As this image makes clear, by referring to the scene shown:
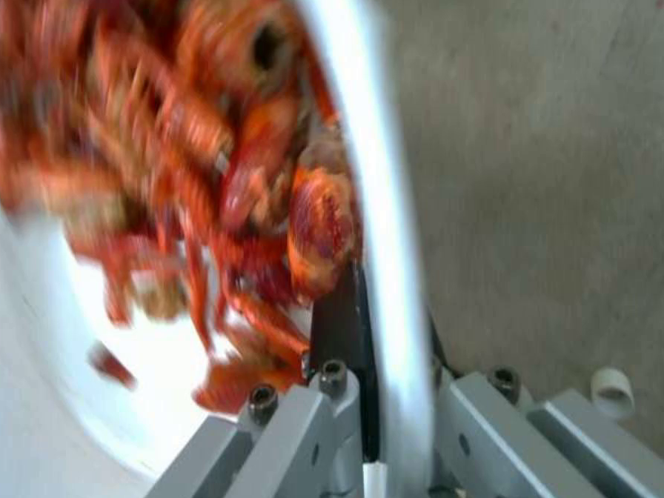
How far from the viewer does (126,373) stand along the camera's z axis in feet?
0.639

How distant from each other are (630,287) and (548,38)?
18.19 inches

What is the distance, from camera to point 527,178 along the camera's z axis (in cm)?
84.6

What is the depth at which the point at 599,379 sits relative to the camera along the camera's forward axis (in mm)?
934

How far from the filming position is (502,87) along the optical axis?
0.821 meters

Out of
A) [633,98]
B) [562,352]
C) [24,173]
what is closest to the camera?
[24,173]

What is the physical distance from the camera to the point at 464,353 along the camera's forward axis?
1.106m

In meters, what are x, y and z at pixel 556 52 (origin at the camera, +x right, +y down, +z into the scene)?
(0.457, -0.300, 0.744)

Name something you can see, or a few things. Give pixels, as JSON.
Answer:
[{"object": "shrimp", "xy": [199, 170]}, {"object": "container wall", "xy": [384, 230]}]

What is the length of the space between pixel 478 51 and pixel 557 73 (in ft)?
0.545

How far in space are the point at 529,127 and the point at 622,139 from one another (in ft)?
0.552

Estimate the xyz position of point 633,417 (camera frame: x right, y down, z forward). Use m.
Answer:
(0.759, 0.319, 0.913)

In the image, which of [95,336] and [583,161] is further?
[583,161]

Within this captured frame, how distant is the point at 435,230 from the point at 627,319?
472mm

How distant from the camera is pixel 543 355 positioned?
983 millimetres

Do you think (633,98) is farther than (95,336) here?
Yes

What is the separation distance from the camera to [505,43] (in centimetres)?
79.2

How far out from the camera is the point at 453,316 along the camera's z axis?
1.085 metres
